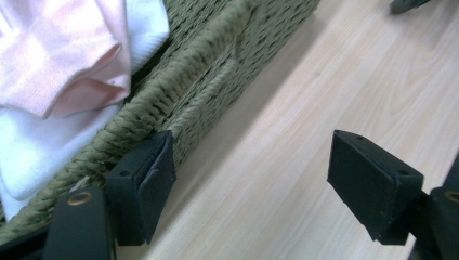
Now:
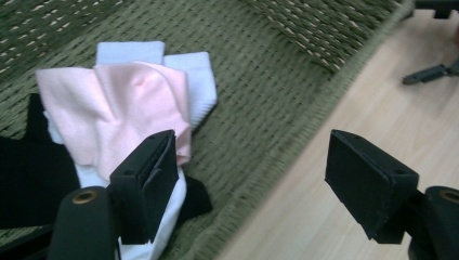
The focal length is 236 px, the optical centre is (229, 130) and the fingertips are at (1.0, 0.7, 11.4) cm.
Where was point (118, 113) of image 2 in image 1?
[14, 22]
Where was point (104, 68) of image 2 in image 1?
out of view
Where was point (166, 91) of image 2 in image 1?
[91, 7]
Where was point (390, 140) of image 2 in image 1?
[379, 75]
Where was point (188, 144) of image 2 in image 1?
[127, 75]
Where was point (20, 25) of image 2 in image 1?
out of view
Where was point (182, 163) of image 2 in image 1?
[120, 98]
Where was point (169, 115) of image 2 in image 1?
[96, 35]
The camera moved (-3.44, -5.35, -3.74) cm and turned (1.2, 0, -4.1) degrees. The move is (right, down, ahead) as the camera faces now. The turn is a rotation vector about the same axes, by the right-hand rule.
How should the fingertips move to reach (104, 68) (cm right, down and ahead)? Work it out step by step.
In image 1: out of view, so can't triangulate
Depth ≈ 18.1 cm
Right of the camera = (x - centre x) · depth / focal length = (104 - 229) · 18.1 / 236 = -9.6 cm
Down from the camera = (y - centre y) · depth / focal length = (68 - 130) · 18.1 / 236 = -4.8 cm
Offset = (right, down, depth) - fingertips = (-9.6, -4.8, 18.1) - (1.0, 0.7, 11.4) = (-10.6, -5.5, 6.7) cm
If I closed now, would that point be between the fingertips? no
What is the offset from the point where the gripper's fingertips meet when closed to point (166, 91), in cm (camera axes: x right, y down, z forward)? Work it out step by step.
In image 1: (91, 7)
Lens distortion: small
With the camera's turn undone = (91, 7) rotated by (-1.2, 0, 4.1) degrees = (101, 4)
Disparity in y = 4 - 91 = -87 px
Pixels from centre = 4 - 130 = -126 px
Depth = (focal length · move down - pixels from centre · move ahead) / disparity = (236 · (-5.35) - (-126) · (-3.74)) / (-87) = (-1262.6 - 471.24) / (-87) = -1733.84 / (-87) = 19.9 cm
Right of the camera = (x - centre x) · depth / focal length = (166 - 229) · 19.9 / 236 = -5.3 cm
Down from the camera = (y - centre y) · depth / focal length = (91 - 130) · 19.9 / 236 = -3.3 cm
Offset = (right, down, depth) - fingertips = (-5.3, -3.3, 19.9) - (1.0, 0.7, 11.4) = (-6.3, -4.0, 8.5) cm
If I closed now, would that point be between the fingertips? no
